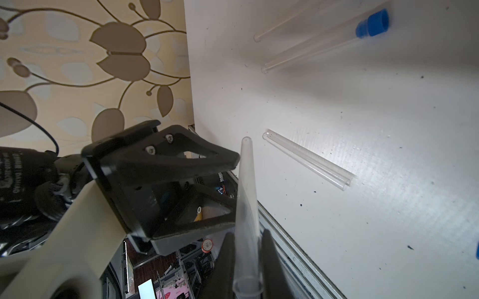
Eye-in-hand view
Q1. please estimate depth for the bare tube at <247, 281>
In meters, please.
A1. 0.081

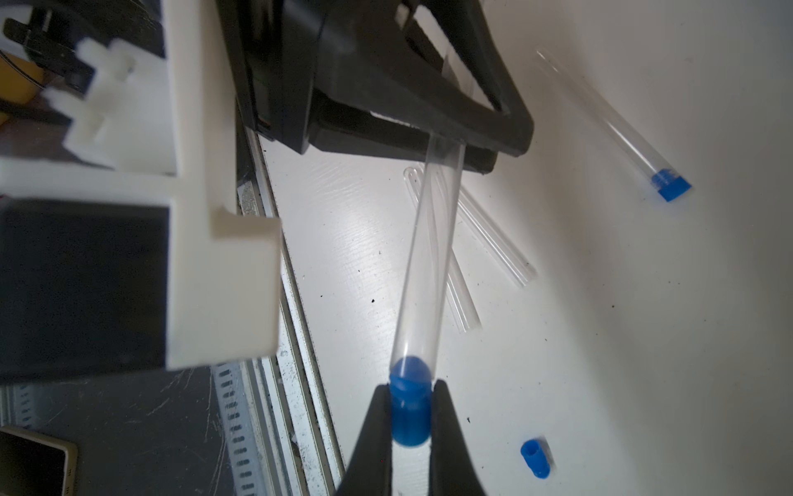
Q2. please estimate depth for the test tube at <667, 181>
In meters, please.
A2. 0.206

